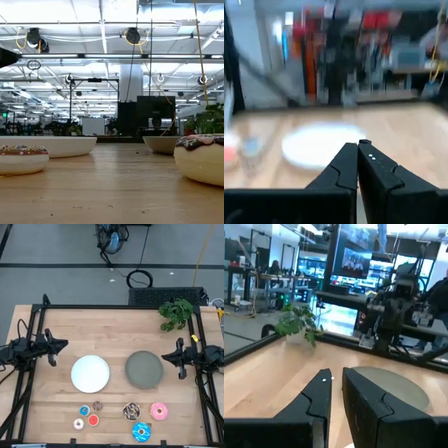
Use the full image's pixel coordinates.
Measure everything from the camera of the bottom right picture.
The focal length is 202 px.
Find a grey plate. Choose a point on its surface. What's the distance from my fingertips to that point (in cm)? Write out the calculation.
Where the fingertips would meet: at (334, 373), depth ≈ 11.0 cm
Grey plate: at (388, 382), depth ≈ 51.2 cm
Ahead = object depth - fingertip depth = 51.2 - 11.0 = 40.2 cm
Right of the fingertips ≈ 17.5 cm
Down from the fingertips ≈ 9.5 cm
Total distance = √(ahead² + right² + down²) = √(40.2² + 17.5² + 9.5²) = 44.9 cm
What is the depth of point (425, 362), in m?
0.687
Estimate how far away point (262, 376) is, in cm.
46.7
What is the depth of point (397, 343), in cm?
73.8
